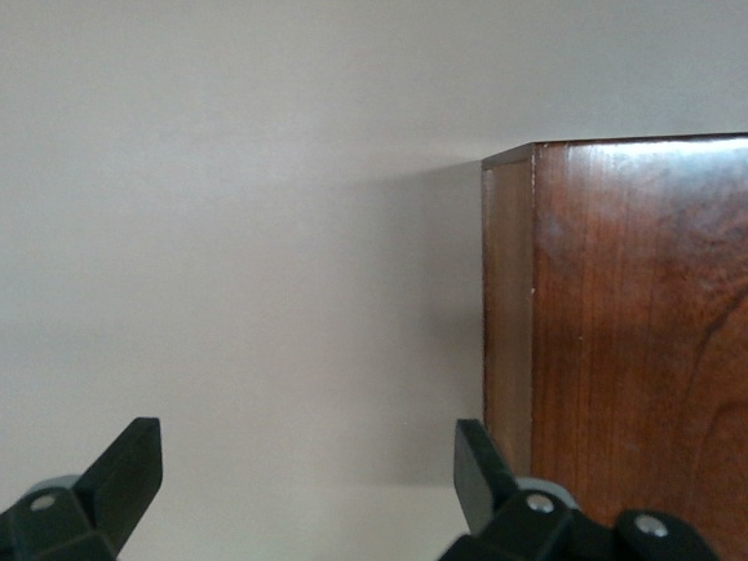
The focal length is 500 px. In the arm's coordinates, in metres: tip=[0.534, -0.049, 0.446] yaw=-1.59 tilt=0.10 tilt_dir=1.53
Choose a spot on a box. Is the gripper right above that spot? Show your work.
Box: pixel (619, 328)
Spot straight below the gripper: (369, 275)
Offset right in the image ≈ 0.201 m
Offset up in the image ≈ -0.017 m
Image right, in the arm's axes = (cos(yaw), sin(yaw)) = (cos(-1.59), sin(-1.59)) = (-0.019, -1.000)
Image up, in the arm's axes = (-sin(yaw), cos(yaw)) = (1.000, -0.019)
Move = offset right · image right + offset up · image up = 0.201 · (-0.019, -1.000) + (-0.017) · (1.000, -0.019) = (-0.021, -0.201) m
Target = tip + move = (0.534, -0.049) + (-0.021, -0.201) = (0.513, -0.250) m
Distance to move = √((-0.021)² + (-0.201)²) = 0.202 m
Lined up (within 0.02 m)? 0.202 ≥ 0.02, so no
